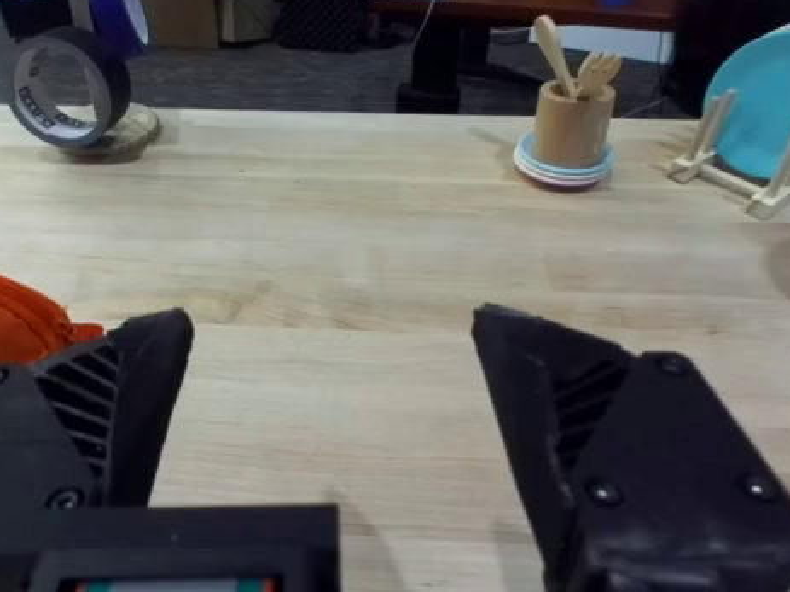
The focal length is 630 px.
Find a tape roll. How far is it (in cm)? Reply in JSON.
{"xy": [69, 132], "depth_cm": 55.6}
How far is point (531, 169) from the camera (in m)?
0.525
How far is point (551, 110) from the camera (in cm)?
50.0
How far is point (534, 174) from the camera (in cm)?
52.2
